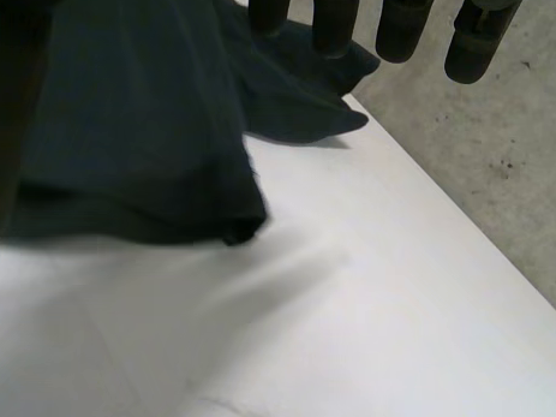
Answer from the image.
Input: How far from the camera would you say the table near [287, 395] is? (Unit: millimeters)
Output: Approx. 215mm.
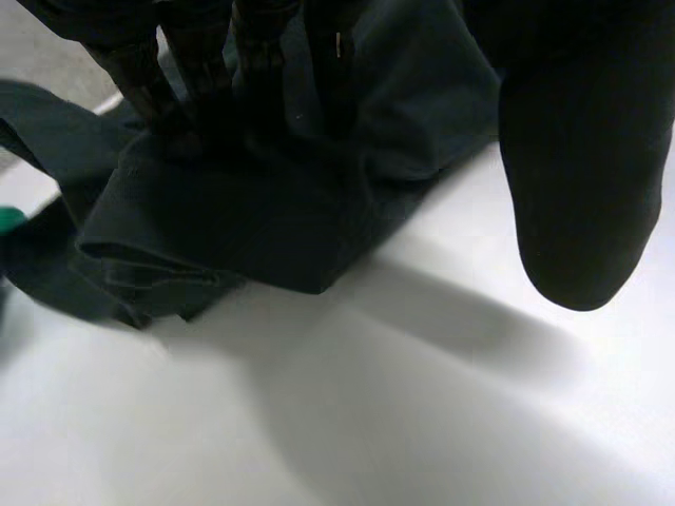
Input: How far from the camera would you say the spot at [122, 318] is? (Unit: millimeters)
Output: Approx. 224mm.
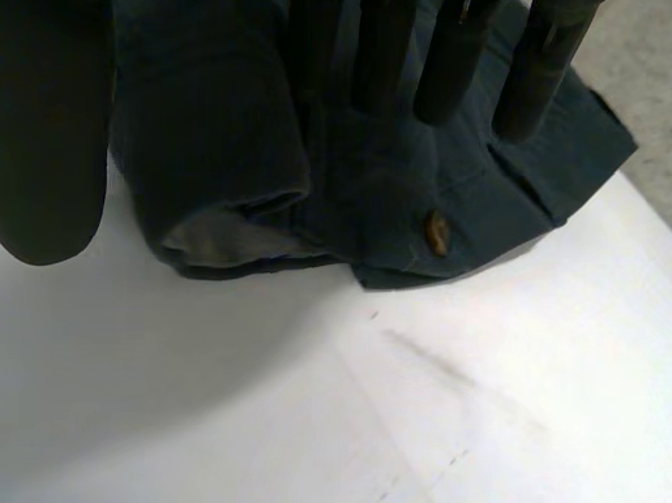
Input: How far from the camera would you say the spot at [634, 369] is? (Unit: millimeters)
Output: Approx. 277mm.
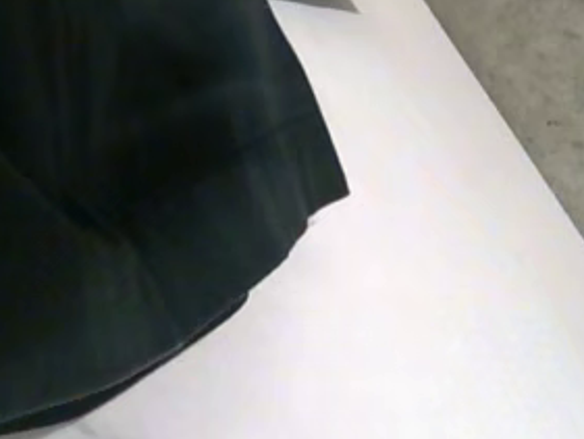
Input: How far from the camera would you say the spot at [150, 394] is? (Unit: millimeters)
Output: Approx. 203mm.
